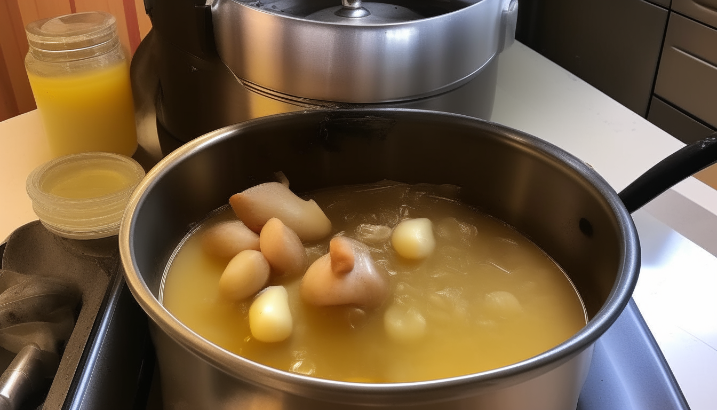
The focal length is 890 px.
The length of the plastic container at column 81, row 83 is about 9.7 cm.
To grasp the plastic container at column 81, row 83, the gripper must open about 6.8 cm.
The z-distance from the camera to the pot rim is 35.3 cm.
